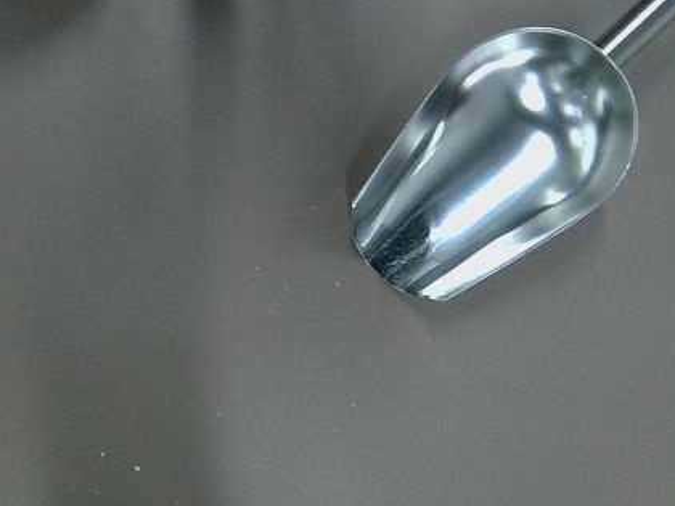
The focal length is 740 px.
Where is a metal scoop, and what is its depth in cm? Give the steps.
Pixel: (521, 140)
Opposite edges: (522, 29), (621, 177)
Size in pixels = sqrt((621 - 522)**2 + (177 - 29)**2) = 178 px
True size ~ 8.6 cm
Depth = focal length * true size / size in pixels = 740 * 8.6 / 178 = 35.8 cm
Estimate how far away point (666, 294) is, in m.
0.386
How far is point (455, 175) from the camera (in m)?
0.371
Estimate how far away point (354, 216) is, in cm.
38.4
